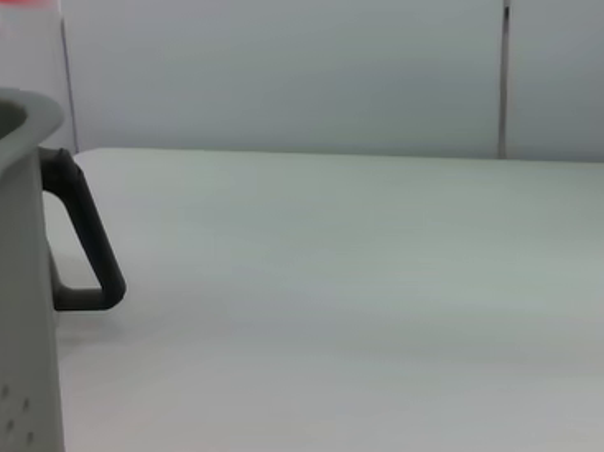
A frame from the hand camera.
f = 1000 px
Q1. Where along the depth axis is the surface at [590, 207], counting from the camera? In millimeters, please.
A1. 721 mm

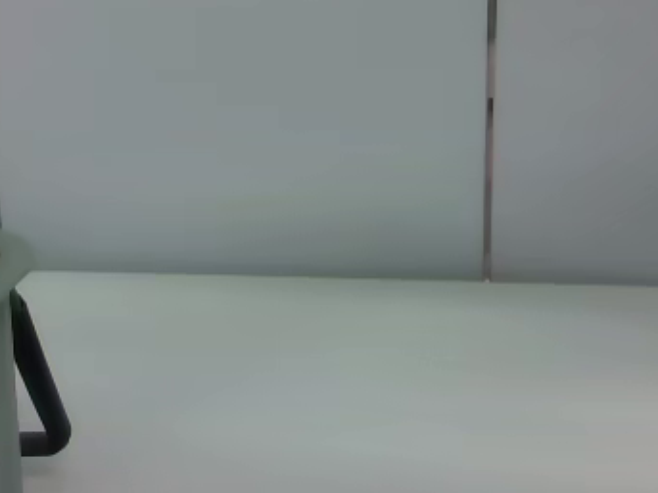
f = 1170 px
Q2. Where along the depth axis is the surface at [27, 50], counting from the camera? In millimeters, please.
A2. 888 mm

